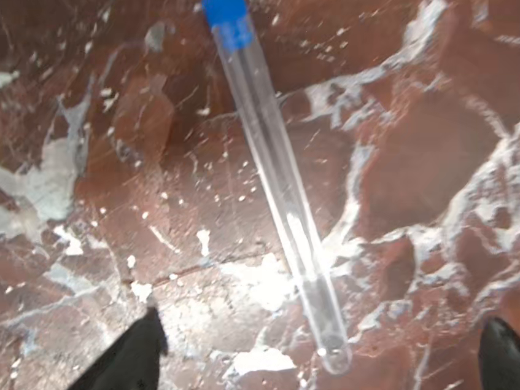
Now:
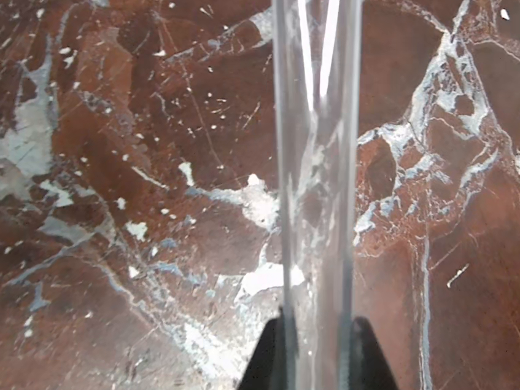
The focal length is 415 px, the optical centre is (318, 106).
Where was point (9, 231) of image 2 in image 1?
[14, 271]
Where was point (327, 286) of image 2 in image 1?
moved
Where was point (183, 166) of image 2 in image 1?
[202, 233]
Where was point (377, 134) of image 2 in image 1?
[405, 234]
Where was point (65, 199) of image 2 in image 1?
[76, 248]
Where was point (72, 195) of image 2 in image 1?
[83, 244]
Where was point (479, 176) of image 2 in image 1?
[497, 294]
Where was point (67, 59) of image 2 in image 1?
[107, 101]
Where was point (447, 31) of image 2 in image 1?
[506, 137]
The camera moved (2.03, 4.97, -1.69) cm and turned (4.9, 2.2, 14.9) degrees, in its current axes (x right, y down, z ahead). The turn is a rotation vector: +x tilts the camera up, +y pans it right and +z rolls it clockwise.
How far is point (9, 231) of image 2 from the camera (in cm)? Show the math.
In image 1: (14, 271)
Lens distortion: small, but non-square pixels can throw off triangulation
Depth ≈ 15.2 cm
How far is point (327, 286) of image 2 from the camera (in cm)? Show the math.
In image 1: it moved, so can't triangulate
Depth ≈ 7.4 cm
